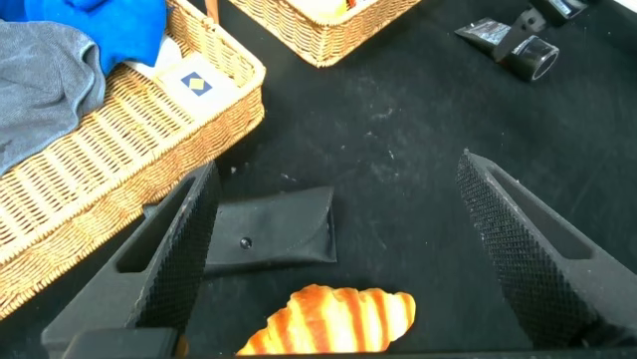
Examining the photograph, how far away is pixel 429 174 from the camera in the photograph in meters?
0.365

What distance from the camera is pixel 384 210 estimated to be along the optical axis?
0.339 metres

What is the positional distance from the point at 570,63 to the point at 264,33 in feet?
1.510

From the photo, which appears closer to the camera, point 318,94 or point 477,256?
point 477,256

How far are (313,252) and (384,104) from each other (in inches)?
8.54

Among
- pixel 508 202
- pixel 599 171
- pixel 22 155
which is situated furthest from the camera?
pixel 599 171

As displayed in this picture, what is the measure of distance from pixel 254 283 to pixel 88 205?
148mm

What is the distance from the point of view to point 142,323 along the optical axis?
2.55 inches

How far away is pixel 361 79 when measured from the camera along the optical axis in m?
0.422

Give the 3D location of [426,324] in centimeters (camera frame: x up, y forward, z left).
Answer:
(-13.2, 29.0, -10.4)

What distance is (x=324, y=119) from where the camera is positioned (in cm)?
38.6

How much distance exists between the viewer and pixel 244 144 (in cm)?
35.8

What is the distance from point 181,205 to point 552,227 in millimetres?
103

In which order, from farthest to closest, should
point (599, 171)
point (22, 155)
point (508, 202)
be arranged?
point (599, 171) → point (22, 155) → point (508, 202)

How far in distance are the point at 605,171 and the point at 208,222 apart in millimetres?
492

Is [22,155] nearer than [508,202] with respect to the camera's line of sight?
No

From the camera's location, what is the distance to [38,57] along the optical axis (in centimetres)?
32.4

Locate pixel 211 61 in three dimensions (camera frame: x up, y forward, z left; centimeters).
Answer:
(13.5, 37.1, 11.7)

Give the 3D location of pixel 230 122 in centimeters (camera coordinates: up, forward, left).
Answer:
(5.7, 32.6, 8.3)

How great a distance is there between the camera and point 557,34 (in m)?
0.511

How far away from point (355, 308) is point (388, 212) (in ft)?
0.382

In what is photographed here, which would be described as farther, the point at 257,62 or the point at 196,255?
the point at 257,62

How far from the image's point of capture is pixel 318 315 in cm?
24.5
